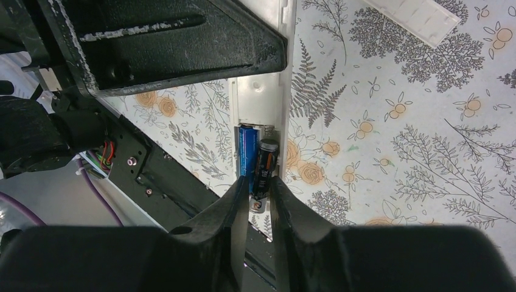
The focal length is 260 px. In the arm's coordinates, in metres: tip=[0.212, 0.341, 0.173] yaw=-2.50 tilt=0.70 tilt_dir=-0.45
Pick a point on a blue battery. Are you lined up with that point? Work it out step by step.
Blue battery: at (247, 134)
Where the gripper would land if it went straight down: (259, 181)
Error right in the picture ≈ -0.003 m
Error up in the picture ≈ 0.029 m
Picture right, in the arm's axes = (cos(yaw), sin(yaw)) = (cos(-2.50), sin(-2.50)) = (-0.801, -0.598)
Picture up, in the arm's axes = (-sin(yaw), cos(yaw)) = (0.598, -0.801)
Move = error right · picture right + error up · picture up = -0.003 · (-0.801, -0.598) + 0.029 · (0.598, -0.801) = (0.020, -0.021) m
Goal = tip + move = (0.212, 0.341) + (0.020, -0.021) = (0.232, 0.320) m
Distance to move = √(0.020² + (-0.021)²) = 0.029 m
Lined up (within 0.02 m)? 0.029 ≥ 0.02, so no
